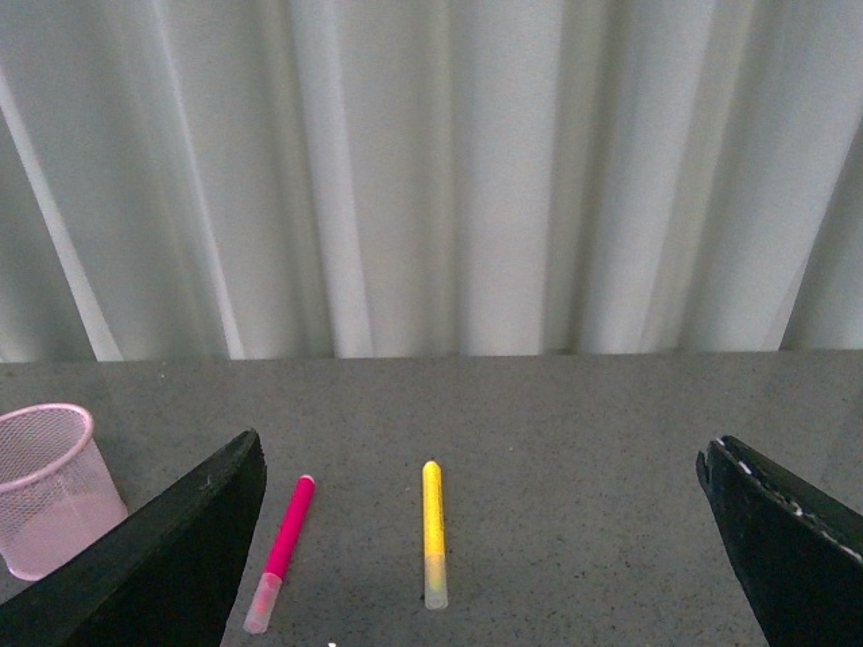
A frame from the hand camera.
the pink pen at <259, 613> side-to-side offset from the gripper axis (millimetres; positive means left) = 123
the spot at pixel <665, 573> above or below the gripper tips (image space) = below
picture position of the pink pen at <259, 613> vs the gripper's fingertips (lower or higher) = lower
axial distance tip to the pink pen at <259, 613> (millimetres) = 135
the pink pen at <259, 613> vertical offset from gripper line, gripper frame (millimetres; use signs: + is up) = -271
